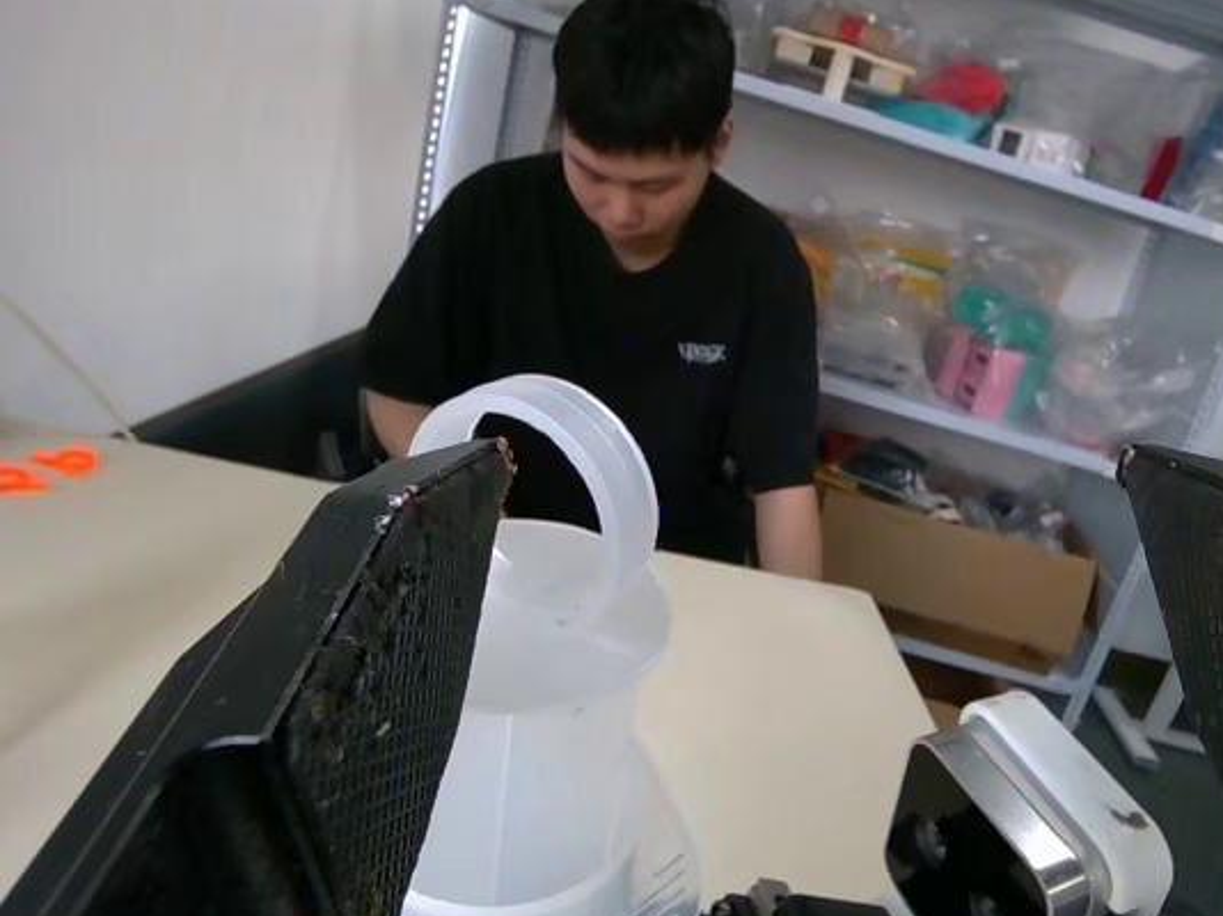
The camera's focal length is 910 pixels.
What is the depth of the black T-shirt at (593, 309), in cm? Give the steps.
Real size ≈ 48.3 cm
Edge pixels: (431, 223), (815, 428)
Size in pixels = √((815 − 431)² + (428 − 223)²) = 435 px
Distance = focal length × real size ÷ size in pixels = 910 × 48.3 ÷ 435 = 101.0 cm
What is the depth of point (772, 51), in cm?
155.9
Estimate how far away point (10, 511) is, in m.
0.54
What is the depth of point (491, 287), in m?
0.98
